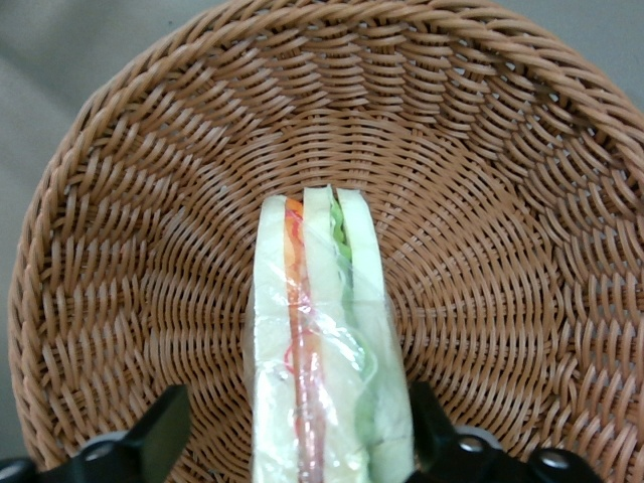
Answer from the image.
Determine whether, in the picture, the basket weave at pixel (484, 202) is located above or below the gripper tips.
Above

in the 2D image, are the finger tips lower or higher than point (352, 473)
Higher

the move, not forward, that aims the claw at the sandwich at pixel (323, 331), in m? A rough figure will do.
Right 0.01 meters and up 0.03 meters

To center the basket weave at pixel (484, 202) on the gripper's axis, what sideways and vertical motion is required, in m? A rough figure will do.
Right 0.09 meters and up 0.07 meters

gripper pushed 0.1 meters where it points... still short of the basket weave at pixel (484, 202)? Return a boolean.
False

